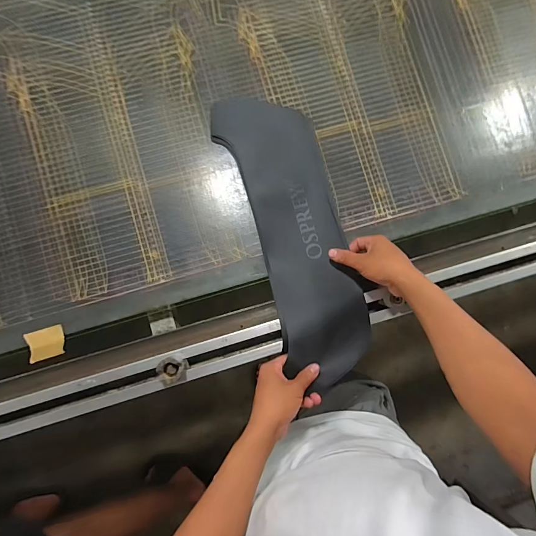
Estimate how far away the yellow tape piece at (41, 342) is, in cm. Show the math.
Edges: (26, 345), (64, 334)
Physical size ≈ 6.3 cm
Size in pixels = √((64 − 26)² + (345 − 334)²) = 40 px
Focal length ≈ 350 px
Distance from the camera = focal length × physical size ÷ size in pixels = 350 × 6.3 ÷ 40 = 55.1 cm
